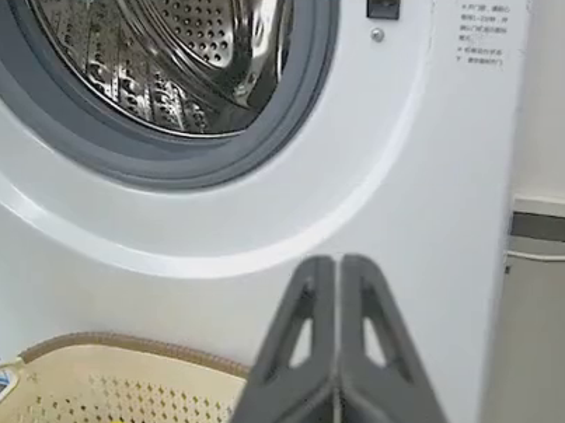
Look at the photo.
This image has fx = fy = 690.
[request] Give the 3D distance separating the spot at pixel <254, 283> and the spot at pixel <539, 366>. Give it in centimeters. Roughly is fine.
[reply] 44 centimeters
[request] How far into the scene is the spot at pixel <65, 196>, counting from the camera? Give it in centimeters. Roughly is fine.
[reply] 65 centimeters
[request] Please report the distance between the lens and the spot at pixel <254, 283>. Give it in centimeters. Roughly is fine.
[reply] 59 centimeters
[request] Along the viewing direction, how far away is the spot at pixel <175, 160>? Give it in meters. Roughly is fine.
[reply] 0.59 meters
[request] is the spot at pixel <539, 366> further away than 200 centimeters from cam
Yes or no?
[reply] No
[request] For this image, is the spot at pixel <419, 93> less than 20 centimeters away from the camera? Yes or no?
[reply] No
